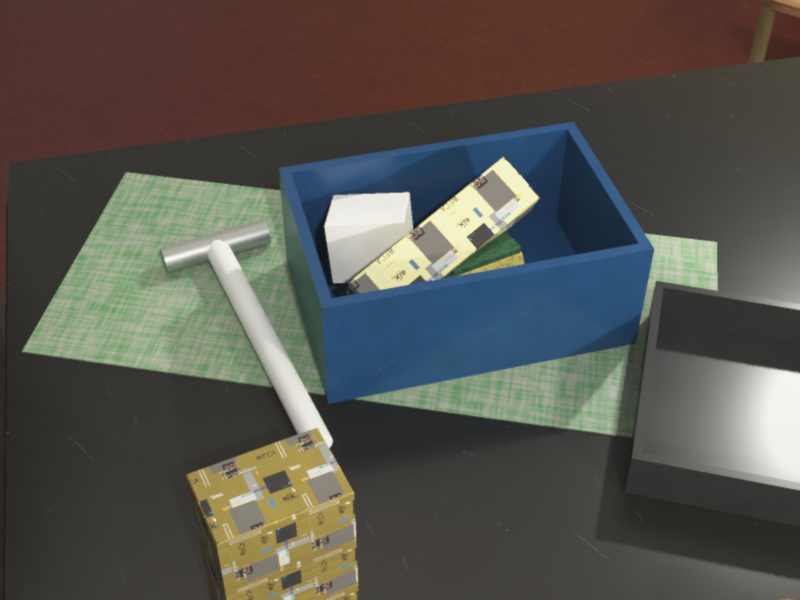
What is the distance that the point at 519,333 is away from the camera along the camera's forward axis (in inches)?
41.97

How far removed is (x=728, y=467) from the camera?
3.306 ft

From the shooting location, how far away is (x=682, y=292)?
1108 mm

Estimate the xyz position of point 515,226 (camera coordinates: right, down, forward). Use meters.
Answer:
(0.122, -0.078, 1.239)

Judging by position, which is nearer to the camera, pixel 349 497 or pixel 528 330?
pixel 349 497

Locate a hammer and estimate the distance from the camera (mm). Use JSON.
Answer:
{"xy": [250, 312], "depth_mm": 1113}

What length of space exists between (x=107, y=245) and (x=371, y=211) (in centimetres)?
30.2

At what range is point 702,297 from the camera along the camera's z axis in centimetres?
110.6

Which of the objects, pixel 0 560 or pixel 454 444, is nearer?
pixel 454 444

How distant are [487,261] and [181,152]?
0.451 meters

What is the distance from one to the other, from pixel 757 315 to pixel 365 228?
378 millimetres

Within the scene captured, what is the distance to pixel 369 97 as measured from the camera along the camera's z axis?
2.746 m

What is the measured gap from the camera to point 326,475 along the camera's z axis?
0.776 meters

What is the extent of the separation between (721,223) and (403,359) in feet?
1.368

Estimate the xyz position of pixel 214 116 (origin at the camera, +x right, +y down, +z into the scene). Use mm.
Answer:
(-425, -421, 2690)

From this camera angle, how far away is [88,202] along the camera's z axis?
50.20 inches

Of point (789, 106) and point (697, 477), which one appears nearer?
point (697, 477)

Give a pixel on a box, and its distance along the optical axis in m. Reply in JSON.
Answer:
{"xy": [452, 232], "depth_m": 1.067}

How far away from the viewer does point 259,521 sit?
75.0 cm
